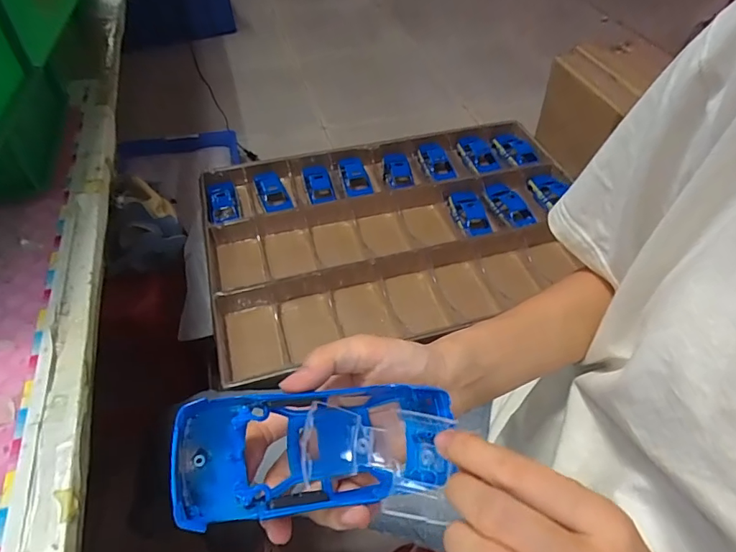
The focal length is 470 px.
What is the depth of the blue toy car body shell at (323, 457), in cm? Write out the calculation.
Edge pixels: (169, 482), (453, 466)
True span ≈ 13.9 cm
Span in pixels = √((453 − 169)² + (482 − 466)²) = 284 px
Depth = focal length × true span ÷ span in pixels = 470 × 13.9 ÷ 284 = 23.0 cm
